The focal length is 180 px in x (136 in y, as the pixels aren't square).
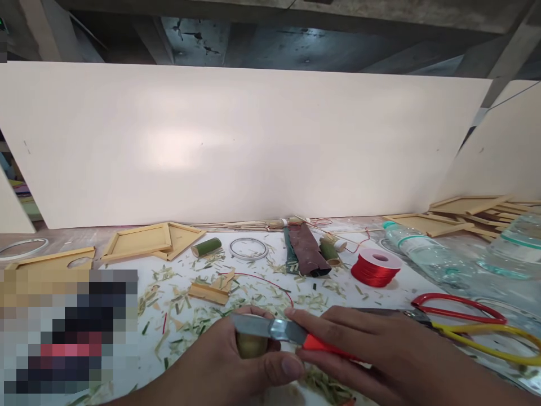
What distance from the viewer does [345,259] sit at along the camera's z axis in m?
0.431

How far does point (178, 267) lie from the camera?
0.320 meters

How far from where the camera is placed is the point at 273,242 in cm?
44.6

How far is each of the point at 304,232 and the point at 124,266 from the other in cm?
41.2

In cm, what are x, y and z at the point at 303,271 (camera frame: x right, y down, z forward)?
(5.6, 16.6, 35.1)

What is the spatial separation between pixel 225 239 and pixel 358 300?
28.0cm

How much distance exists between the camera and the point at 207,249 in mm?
367

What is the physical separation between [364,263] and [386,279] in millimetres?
45

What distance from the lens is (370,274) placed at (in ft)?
1.137

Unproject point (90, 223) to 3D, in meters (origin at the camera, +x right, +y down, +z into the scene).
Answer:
(-0.548, 0.084, 0.439)

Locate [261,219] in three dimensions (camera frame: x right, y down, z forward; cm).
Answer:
(-3.2, 6.7, 57.3)

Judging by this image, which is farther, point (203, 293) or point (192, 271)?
point (192, 271)

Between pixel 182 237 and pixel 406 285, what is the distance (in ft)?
1.510

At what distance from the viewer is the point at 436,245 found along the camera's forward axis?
1.425ft

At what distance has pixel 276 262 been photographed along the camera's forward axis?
37.7cm

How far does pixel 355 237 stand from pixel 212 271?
1.255 ft

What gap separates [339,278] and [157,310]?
0.314m

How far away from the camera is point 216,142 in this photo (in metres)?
1.175

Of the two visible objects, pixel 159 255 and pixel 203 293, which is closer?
pixel 203 293

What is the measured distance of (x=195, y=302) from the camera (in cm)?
25.6
